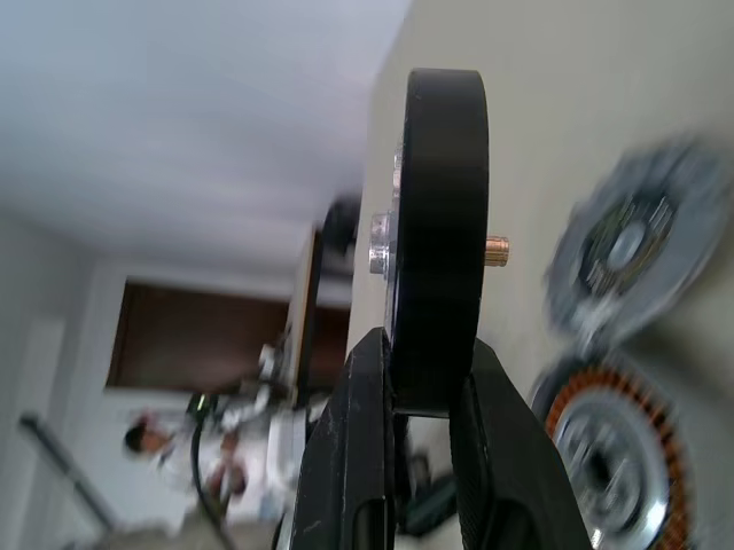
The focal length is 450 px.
Operator: Judge whether the spoked rotor near 437,228 lies more than 4.2 cm away from the camera. True or false?
Robot: True
Operator: What's farther from the viewpoint: the surface at 669,295 or the surface at 332,413?
Robot: The surface at 669,295 is further.
Operator: How far is the surface at 635,170 from me, looking through this camera?
Robot: Depth: 17.9 cm.
Operator: Do you think the surface at 579,372 or the surface at 439,410 is closer to the camera?
Robot: That would be the surface at 439,410.
Operator: Next, the distance between the spoked rotor near 437,228 and the surface at 579,372.
Robot: They're about 14.6 cm apart.
Operator: Seen from the camera, which is farther off, the surface at 635,193 or the surface at 497,372?
Robot: I think the surface at 635,193.
